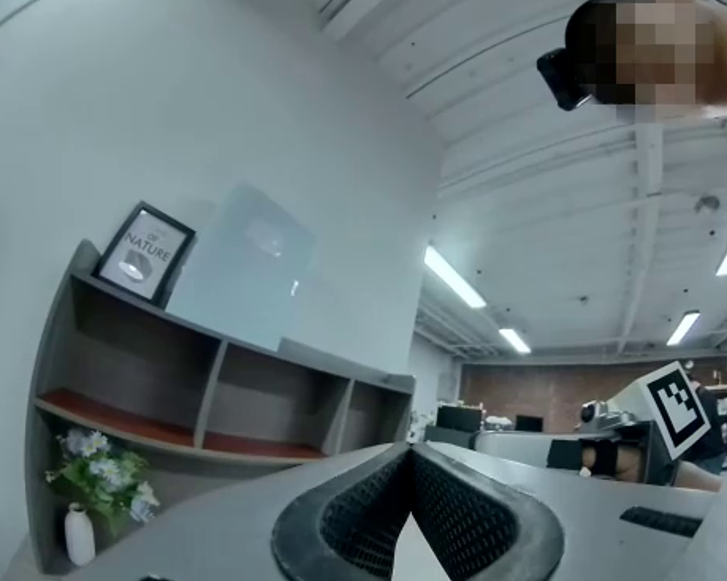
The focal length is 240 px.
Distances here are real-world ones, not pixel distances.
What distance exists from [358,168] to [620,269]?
8.876 ft

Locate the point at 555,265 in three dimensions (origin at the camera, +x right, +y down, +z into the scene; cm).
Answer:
(194.1, -32.4, 200.6)

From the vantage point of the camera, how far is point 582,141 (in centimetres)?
103.5

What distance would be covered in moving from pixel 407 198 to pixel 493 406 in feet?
14.75

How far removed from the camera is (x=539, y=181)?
1.41 metres

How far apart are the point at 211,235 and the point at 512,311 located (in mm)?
3545

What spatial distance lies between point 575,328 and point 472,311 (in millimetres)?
1761

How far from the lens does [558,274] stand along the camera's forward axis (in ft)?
6.88

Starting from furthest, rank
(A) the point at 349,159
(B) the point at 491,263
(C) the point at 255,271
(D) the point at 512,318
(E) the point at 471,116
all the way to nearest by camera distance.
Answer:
(D) the point at 512,318, (B) the point at 491,263, (E) the point at 471,116, (A) the point at 349,159, (C) the point at 255,271

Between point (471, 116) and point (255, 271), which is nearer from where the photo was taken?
point (255, 271)

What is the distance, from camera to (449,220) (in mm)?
2063

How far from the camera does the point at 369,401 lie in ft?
2.47

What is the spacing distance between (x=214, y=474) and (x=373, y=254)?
816 mm

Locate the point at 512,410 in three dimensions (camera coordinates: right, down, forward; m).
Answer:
(2.773, 2.233, 3.584)

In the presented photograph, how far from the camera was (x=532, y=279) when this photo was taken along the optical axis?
2.32 metres

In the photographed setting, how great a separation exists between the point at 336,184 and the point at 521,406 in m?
4.75

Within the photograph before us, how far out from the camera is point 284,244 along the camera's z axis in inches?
22.51

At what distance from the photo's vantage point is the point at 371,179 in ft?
3.12

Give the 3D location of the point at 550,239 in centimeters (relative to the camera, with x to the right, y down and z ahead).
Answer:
(166.6, -51.9, 178.7)

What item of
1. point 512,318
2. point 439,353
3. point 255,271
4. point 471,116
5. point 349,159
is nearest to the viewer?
point 255,271

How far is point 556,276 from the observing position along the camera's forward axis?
2.13 m

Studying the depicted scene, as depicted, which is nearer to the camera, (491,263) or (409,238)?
(409,238)

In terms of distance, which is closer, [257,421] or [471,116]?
[257,421]
